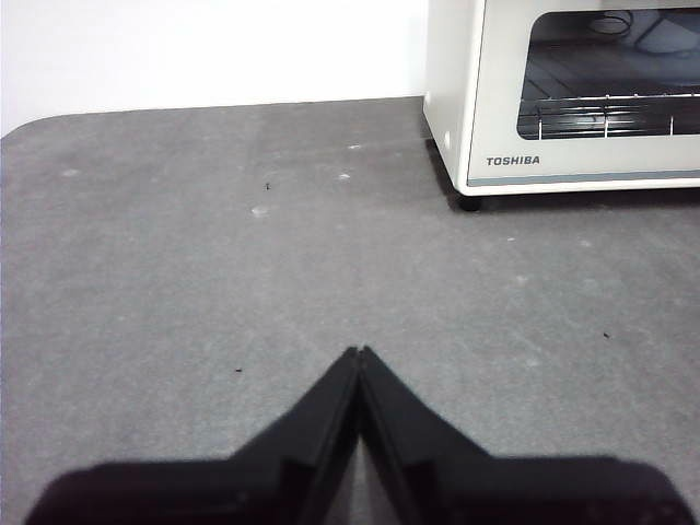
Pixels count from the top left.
Find the distance between the spot at (x=518, y=280) and the spot at (x=578, y=241).
[a] 7.5 cm
[b] 13.1 cm
=> a
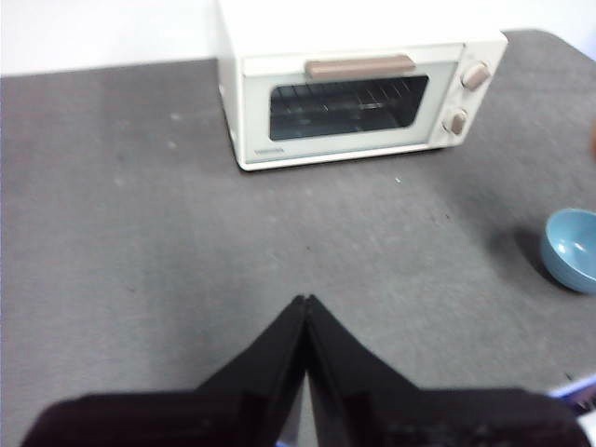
Find the distance between the bowl at (x=572, y=248) and the oven at (x=358, y=84).
[a] 36.2 cm
[b] 77.2 cm
=> a
